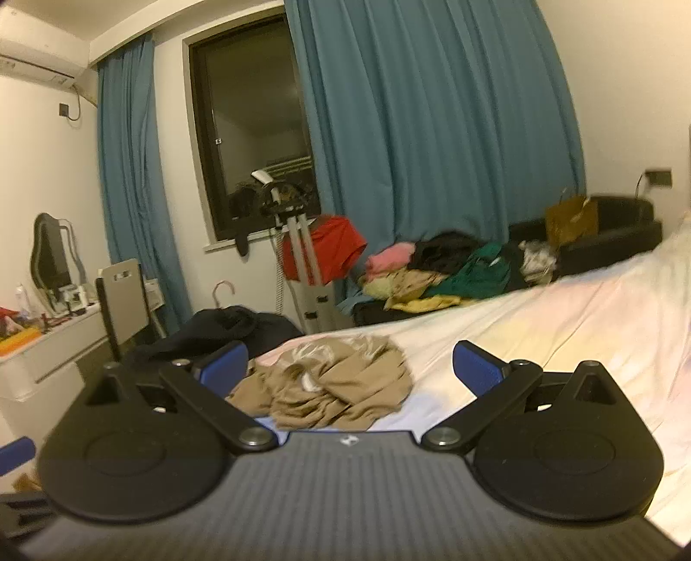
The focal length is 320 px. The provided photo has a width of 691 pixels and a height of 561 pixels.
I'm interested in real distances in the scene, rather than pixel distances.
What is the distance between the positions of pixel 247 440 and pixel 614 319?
2.301 ft

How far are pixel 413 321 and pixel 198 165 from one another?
163.9cm

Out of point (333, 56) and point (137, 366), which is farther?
point (333, 56)

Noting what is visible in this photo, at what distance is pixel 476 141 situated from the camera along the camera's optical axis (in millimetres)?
1562

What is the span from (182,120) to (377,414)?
6.489 feet

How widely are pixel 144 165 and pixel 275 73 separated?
99.0 centimetres

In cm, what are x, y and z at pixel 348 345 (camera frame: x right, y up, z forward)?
(-0.4, -13.6, 54.8)

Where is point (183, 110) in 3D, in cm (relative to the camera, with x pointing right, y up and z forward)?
(-104.3, 97.9, 162.8)

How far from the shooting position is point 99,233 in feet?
5.153

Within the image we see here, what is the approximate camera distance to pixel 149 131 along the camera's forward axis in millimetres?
1580

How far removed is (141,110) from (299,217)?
1.375m

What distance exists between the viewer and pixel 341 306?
153.2cm

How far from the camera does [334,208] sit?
1.596 m

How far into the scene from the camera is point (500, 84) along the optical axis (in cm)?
146.3

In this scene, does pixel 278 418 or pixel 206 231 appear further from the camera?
pixel 206 231

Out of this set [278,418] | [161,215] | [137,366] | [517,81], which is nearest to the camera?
[278,418]

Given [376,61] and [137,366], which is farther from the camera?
[376,61]

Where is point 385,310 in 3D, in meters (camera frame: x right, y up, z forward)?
(0.145, -0.179, 1.325)

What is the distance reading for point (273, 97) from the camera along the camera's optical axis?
5.622 feet

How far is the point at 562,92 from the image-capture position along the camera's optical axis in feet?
4.690

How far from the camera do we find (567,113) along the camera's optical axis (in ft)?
4.804

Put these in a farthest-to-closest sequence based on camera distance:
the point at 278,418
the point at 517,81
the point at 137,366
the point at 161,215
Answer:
the point at 161,215
the point at 517,81
the point at 137,366
the point at 278,418

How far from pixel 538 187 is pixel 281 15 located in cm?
191.0
